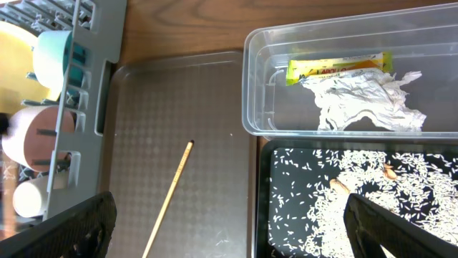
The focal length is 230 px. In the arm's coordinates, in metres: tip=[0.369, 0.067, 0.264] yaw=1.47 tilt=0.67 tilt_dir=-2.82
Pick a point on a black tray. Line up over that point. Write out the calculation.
Black tray: at (447, 150)
Where the gripper would land: (284, 181)
Gap right in the image: about 0.202 m
Gap up in the image: about 0.043 m
Image right, in the arm's axes = (cos(yaw), sin(yaw)) = (cos(1.47), sin(1.47)) = (0.101, 0.995)
Image up, in the arm's axes = (-sin(yaw), cos(yaw)) = (-0.995, 0.101)
Move = gap right * image right + gap up * image up = 0.202 * (0.101, 0.995) + 0.043 * (-0.995, 0.101) = (-0.022, 0.205) m
New position = tip + move = (0.369, 0.067) + (-0.022, 0.205) = (0.347, 0.272) m
Distance to move = sqrt((-0.022)^2 + 0.205^2) = 0.206 m
Lined up before moving (within 0.02 m)? 0.206 >= 0.02, so no
